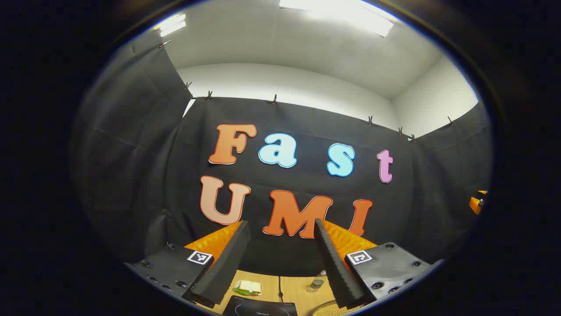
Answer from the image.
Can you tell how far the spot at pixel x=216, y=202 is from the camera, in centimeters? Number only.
65

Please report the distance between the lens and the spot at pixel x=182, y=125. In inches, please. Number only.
27

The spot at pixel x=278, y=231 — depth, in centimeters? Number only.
61

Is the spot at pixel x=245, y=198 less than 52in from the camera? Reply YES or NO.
YES

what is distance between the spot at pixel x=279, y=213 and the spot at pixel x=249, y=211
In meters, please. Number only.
0.15

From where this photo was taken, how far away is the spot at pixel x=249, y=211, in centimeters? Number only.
64

